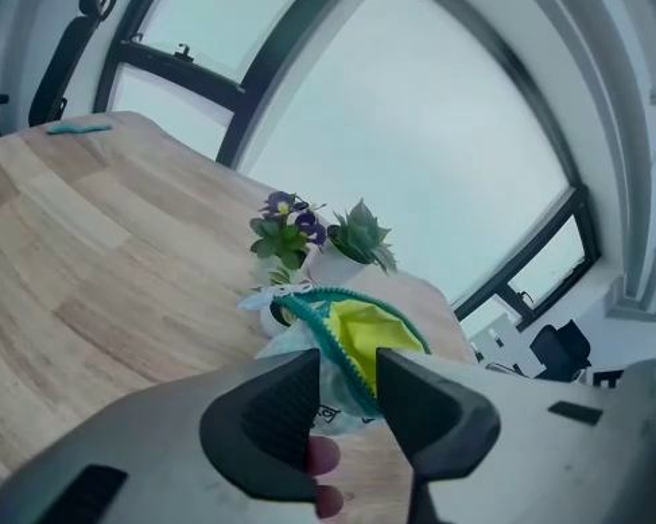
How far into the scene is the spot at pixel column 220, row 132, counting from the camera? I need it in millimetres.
Estimated at 726 mm.
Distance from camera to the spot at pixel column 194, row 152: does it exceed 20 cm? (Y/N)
Y
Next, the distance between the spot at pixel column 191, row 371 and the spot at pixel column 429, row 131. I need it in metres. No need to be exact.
Around 1.05 m.
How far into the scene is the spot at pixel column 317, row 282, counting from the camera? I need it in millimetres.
I'd estimate 387 mm.
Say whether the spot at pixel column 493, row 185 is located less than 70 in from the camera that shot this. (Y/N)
Y
